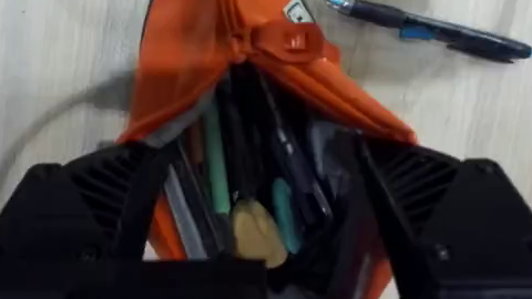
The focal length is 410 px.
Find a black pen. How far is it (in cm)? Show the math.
Location: (428, 27)
Opposite edges: (327, 3), (527, 57)
Span in the image = sqrt((527 - 327)^2 + (57 - 3)^2) = 207 px
Real span: about 14.0 cm
Depth = focal length * real span / span in the image = 410 * 14.0 / 207 = 27.7 cm
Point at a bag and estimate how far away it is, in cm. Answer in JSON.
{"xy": [201, 16], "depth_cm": 19.7}
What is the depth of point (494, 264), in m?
0.107
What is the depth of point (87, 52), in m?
0.243
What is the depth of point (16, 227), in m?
0.118
